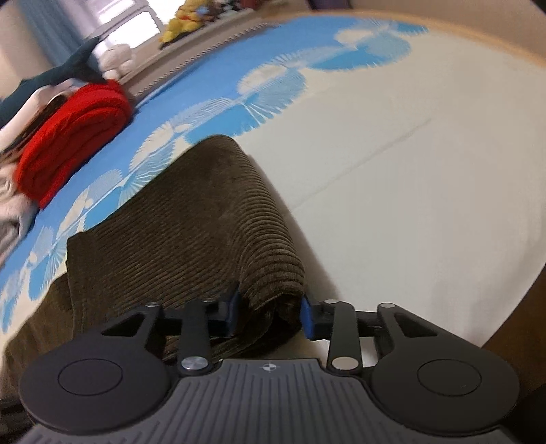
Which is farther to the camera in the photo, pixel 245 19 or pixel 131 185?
pixel 245 19

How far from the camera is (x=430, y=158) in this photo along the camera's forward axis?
23.2 cm

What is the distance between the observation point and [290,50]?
61.0 cm

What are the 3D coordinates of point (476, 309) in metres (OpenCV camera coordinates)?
(0.153, 0.059, 0.138)

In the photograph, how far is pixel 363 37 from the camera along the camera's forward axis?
497 millimetres

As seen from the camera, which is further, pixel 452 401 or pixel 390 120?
pixel 390 120

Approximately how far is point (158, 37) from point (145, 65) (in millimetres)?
893

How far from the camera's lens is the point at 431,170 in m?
0.224

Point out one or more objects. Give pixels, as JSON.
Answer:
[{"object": "pants", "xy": [211, 222]}]

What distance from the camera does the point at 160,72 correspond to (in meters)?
1.083

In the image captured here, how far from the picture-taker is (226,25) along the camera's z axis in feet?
3.390

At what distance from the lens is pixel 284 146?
0.337m

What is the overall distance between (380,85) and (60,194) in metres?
1.084

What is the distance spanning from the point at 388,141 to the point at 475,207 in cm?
13.3

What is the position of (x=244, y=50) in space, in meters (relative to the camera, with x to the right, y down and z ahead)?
(-0.103, -0.678, 0.787)

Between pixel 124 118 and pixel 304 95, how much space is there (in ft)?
2.371

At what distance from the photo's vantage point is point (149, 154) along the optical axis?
0.521 meters

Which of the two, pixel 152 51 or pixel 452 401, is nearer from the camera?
pixel 452 401
